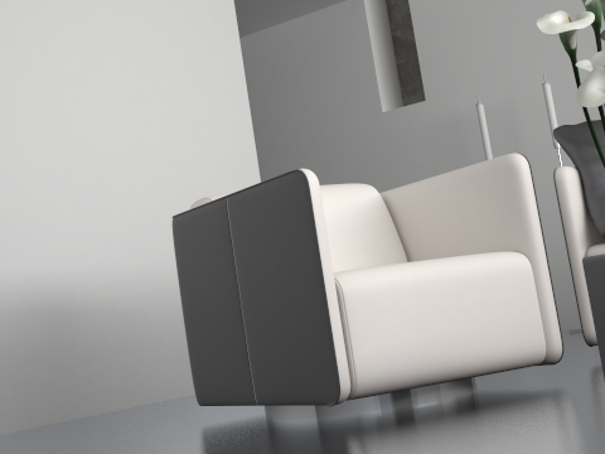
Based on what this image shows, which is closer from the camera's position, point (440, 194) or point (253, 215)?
point (253, 215)

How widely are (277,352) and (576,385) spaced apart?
792 millimetres

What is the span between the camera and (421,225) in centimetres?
362

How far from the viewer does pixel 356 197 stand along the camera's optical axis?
146 inches

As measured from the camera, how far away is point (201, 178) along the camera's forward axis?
5468mm

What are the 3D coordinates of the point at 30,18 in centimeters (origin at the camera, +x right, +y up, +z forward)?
(-118, 90, 470)

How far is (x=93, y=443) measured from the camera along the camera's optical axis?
10.7 ft

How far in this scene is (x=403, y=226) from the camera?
3.70 metres

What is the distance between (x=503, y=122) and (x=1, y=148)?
3.24 meters

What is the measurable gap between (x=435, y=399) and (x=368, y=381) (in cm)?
33

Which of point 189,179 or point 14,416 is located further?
point 189,179

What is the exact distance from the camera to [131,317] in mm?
4910

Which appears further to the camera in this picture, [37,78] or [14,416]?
[37,78]

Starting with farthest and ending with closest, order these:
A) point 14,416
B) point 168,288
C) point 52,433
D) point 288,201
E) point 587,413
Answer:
point 168,288 > point 14,416 > point 52,433 > point 288,201 > point 587,413

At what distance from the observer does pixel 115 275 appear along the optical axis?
4867mm

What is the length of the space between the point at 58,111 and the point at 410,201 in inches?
71.9

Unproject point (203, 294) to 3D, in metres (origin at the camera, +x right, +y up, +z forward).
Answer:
(-0.31, -0.21, 3.42)

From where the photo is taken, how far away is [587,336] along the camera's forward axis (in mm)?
3787

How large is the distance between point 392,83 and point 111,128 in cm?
270

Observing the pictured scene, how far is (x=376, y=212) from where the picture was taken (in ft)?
12.1

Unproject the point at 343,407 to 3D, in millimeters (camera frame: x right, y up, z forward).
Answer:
(109, -493, 3082)

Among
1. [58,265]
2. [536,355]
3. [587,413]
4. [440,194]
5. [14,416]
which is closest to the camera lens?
[587,413]

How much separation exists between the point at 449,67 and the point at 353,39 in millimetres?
718
